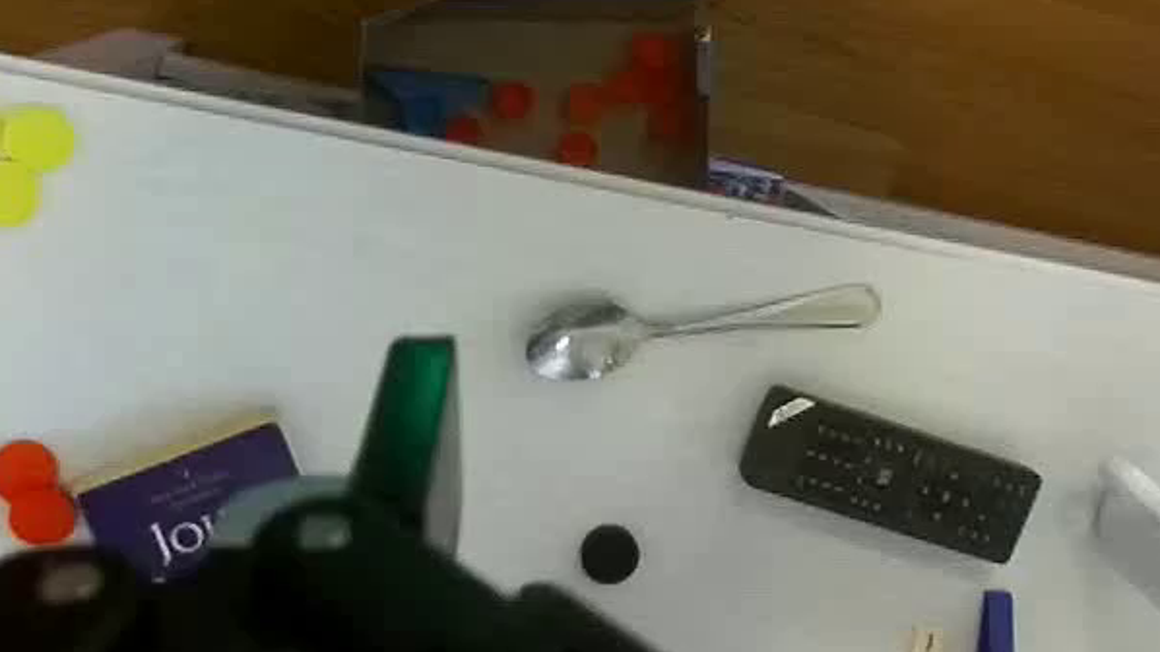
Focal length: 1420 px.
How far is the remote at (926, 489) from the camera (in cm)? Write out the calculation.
Real span ≈ 15.6 cm
Opposite edges: (750, 430), (1022, 521)
Span in the image = √((1022 − 750)² + (521 − 430)²) = 287 px
Depth = focal length × real span ÷ span in the image = 1420 × 15.6 ÷ 287 = 77.2 cm
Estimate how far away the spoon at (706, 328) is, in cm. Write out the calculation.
Real span ≈ 18.8 cm
Opposite edges: (527, 348), (880, 309)
Span in the image = √((880 − 527)² + (348 − 309)²) = 355 px
Depth = focal length × real span ÷ span in the image = 1420 × 18.8 ÷ 355 = 75.2 cm
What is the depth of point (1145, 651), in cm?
81.5
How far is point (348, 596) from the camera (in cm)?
10.9
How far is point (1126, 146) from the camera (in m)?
1.514
